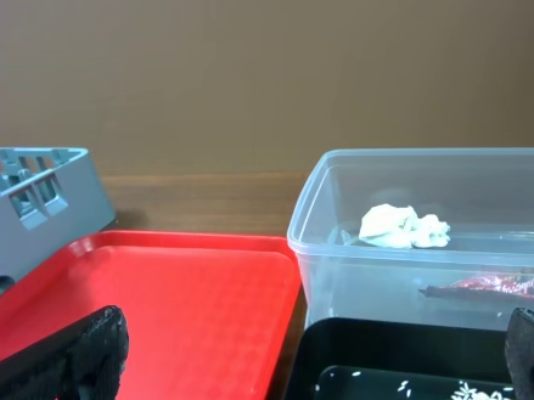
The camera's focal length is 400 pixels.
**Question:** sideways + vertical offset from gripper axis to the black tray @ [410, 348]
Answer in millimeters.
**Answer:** Move the gripper 67 millimeters to the right and 154 millimeters down.

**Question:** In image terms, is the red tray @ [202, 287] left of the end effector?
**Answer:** yes

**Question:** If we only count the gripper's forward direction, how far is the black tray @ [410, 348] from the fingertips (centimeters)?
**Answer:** Roughly 13.5 centimeters ahead of the tips.

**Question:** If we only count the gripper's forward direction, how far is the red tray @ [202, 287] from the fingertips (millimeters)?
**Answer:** It's 242 millimeters.

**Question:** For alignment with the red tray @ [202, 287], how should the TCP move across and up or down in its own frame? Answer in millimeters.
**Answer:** The alignment correction needed for the red tray @ [202, 287] in the tool frame is 115 millimeters to the left and 189 millimeters down.

